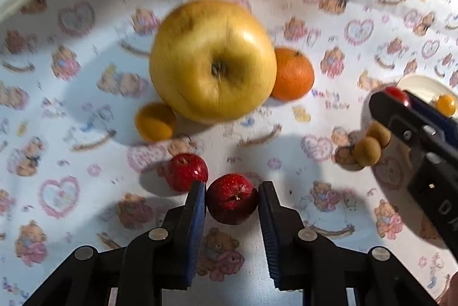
Query: Which statement about distance from the camera is true: the small red apple at (231, 197) is nearer or the orange at (294, 79) is nearer?
Result: The small red apple is nearer
Query: Shooting from very close at one fixed distance, which of the small red apple at (231, 197) or the big yellow apple at (213, 68) would need more photos stitched together to cover all of it?
Result: The big yellow apple
Query: Centered and lined up on top of the big yellow apple at (213, 68), would the small red apple at (231, 197) extend past both ends of it?
Result: No
Query: If the two objects were actually the same size, which would look bigger in the image, the orange at (294, 79) or the small red apple at (231, 197)?
Result: The small red apple
Query: In Hebrew reading order, which of the big yellow apple at (213, 68) or the orange at (294, 79) would be read last?
Result: The big yellow apple
